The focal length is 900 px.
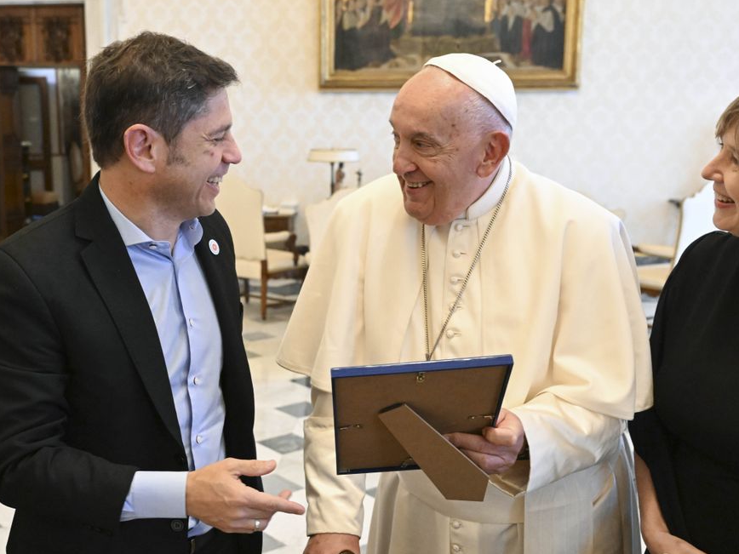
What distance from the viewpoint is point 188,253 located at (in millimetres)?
1772

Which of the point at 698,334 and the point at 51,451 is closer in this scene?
the point at 51,451

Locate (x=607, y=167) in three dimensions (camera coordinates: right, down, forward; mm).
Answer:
(2501, -1158, 9798)

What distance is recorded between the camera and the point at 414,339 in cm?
207

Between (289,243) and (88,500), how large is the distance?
25.4ft

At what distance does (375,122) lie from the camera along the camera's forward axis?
992cm

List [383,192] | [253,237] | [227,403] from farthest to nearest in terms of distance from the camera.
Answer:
[253,237] → [383,192] → [227,403]

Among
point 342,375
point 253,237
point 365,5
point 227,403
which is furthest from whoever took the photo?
point 365,5

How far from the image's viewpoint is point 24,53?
10244 mm

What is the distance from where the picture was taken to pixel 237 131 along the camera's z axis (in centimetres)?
991

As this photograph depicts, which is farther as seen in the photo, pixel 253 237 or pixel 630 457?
pixel 253 237

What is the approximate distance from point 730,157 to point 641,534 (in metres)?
0.86

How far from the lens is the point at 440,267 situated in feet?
6.81

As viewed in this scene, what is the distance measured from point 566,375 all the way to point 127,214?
0.98m

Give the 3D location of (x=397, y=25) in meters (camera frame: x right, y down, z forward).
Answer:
(0.28, -2.66, 9.64)

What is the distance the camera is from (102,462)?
1430mm

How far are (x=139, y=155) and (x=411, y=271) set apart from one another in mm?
719

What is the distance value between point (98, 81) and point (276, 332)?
250 inches

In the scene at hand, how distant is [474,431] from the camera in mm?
1661

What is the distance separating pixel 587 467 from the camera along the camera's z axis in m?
2.01

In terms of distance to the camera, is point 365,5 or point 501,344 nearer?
point 501,344

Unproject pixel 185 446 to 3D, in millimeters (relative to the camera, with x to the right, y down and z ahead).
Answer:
(-353, 325, 1687)

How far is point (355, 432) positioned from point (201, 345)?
0.38 metres
